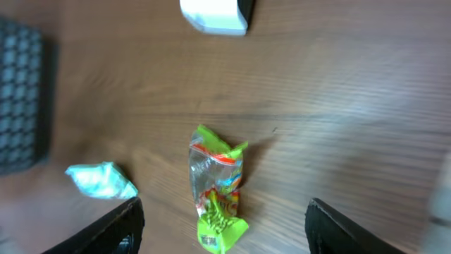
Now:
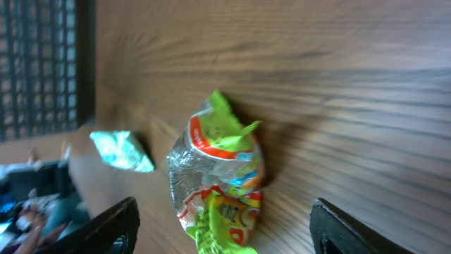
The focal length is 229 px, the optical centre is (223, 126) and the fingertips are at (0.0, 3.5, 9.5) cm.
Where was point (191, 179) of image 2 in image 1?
[201, 183]
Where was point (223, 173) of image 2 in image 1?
[225, 174]
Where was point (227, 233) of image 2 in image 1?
[227, 214]
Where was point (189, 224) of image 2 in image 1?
[203, 212]
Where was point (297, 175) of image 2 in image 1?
[262, 175]
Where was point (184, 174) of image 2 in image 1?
[200, 178]
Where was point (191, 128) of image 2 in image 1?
[199, 149]
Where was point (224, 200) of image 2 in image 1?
[217, 198]
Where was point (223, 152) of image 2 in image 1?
[229, 160]
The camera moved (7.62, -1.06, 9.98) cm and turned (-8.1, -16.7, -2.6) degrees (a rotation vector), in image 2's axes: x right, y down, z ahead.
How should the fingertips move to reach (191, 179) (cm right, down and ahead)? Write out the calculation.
Match in image 1: (201, 183)
Lens distortion: small
With the camera's turn undone = (201, 183) rotated by (8.1, 16.7, 2.6) degrees = (266, 150)
Disparity in x = 266 - 191 = 75 px
Pixels from centre = 266 - 223 = 43 px
Depth = (focal length · move right - pixels from centre · move ahead) / disparity = (229 · 7.62 - 43 · 9.98) / 75 = (1744.98 - 429.14) / 75 = 1315.84 / 75 = 17.5 cm
Right of the camera = (x - centre x) · depth / focal length = (191 - 223) · 17.5 / 229 = -2.4 cm
Down from the camera = (y - centre y) · depth / focal length = (179 - 126) · 17.5 / 229 = 4.1 cm
Offset = (right, down, depth) - fingertips = (-2.4, 4.1, 17.5) - (0.0, 3.5, 9.5) = (-2.4, 0.6, 8.0) cm
Between the fingers? no
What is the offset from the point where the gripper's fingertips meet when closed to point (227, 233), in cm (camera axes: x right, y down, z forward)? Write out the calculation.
Match in image 1: (227, 214)
Lens distortion: small
With the camera's turn undone = (227, 214) rotated by (8.1, 16.7, 2.6) degrees = (291, 183)
Disparity in x = 291 - 227 = 64 px
Pixels from centre = 291 - 223 = 68 px
Depth = (focal length · move right - pixels from centre · move ahead) / disparity = (229 · 7.62 - 68 · 9.98) / 64 = (1744.98 - 678.64) / 64 = 1066.34 / 64 = 16.7 cm
Right of the camera = (x - centre x) · depth / focal length = (227 - 223) · 16.7 / 229 = 0.3 cm
Down from the camera = (y - centre y) · depth / focal length = (233 - 126) · 16.7 / 229 = 7.8 cm
Offset = (right, down, depth) - fingertips = (0.3, 7.8, 16.7) - (0.0, 3.5, 9.5) = (0.3, 4.3, 7.2) cm
Between the fingers? no
